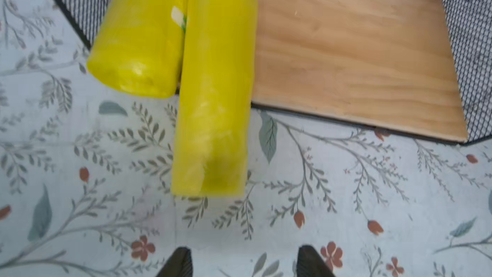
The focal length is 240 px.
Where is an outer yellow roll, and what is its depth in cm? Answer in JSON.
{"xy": [216, 79], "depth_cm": 13.8}
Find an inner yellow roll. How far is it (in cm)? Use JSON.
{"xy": [147, 17], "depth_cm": 14.5}
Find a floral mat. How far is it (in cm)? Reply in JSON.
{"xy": [404, 208], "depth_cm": 17.4}
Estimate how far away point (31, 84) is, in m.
0.18
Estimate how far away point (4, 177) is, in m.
0.16
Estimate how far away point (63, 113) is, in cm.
17.5
